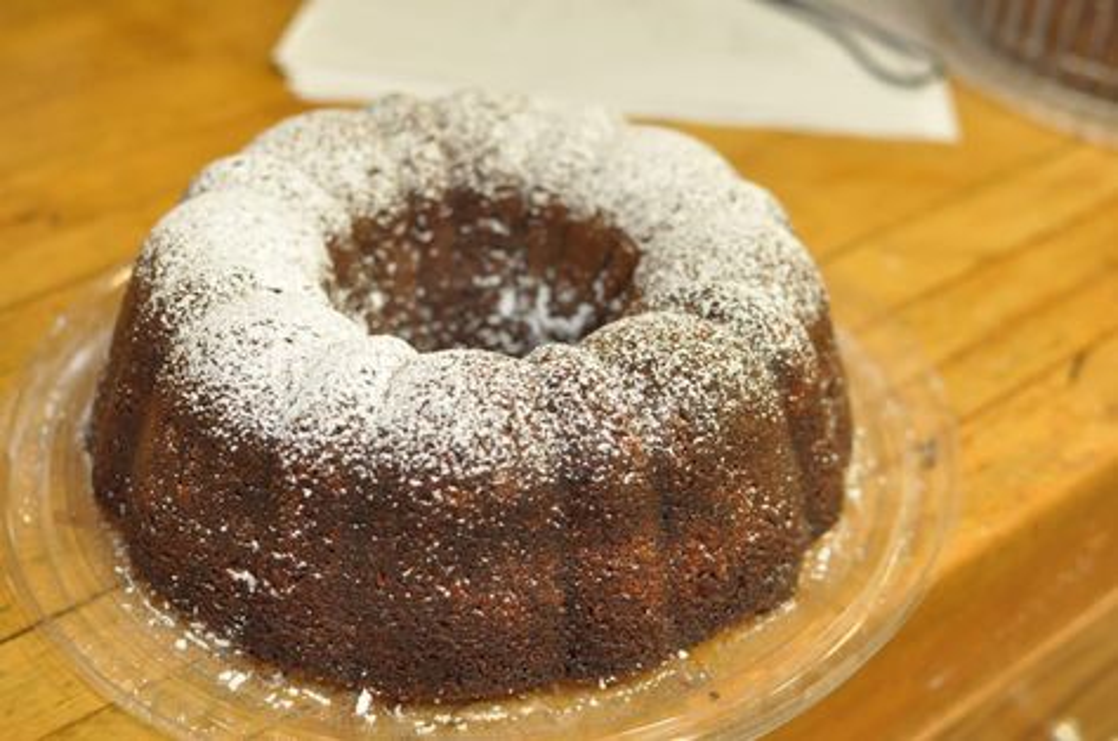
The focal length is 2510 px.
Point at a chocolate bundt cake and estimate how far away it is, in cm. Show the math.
Position in the image: (472, 399)
Edge pixels: (97, 407), (840, 392)
Size in pixels = sqrt((840 - 97)^2 + (407 - 392)^2) = 743 px
True size: about 24.5 cm
Depth = focal length * true size / size in pixels = 2510 * 24.5 / 743 = 82.8 cm
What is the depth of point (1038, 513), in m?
0.922
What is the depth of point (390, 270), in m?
0.929
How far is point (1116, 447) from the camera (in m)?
0.955
